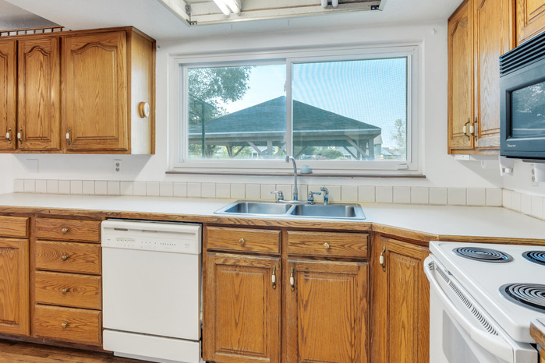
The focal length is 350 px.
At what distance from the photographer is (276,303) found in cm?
190

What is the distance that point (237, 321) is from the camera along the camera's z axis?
1.95 meters

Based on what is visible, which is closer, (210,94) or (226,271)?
(226,271)

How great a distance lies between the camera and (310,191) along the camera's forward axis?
2.46m

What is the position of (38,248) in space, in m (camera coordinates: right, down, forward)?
(-1.48, 0.42, 2.14)

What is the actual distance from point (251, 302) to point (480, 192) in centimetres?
163

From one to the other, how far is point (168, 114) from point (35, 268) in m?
1.39

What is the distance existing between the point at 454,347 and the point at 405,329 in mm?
517

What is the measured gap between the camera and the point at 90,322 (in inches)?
83.0

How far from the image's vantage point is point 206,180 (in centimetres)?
265

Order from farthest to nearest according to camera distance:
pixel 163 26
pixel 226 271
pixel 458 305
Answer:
pixel 163 26 > pixel 226 271 > pixel 458 305

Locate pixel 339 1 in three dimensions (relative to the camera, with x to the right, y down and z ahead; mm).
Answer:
(416, -1136, 2153)

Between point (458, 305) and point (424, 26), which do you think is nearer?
point (458, 305)

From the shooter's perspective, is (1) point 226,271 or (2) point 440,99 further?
(2) point 440,99

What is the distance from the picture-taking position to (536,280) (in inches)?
42.5

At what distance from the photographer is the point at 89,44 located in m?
2.38

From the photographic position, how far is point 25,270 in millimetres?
2170

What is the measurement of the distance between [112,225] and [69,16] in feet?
4.51

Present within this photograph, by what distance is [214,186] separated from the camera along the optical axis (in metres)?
2.60

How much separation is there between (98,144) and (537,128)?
2459 mm

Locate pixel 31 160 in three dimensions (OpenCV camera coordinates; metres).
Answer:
(-2.07, -0.18, 2.88)

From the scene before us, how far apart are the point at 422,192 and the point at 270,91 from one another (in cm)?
130

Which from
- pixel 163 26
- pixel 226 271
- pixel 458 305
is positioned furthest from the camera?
pixel 163 26
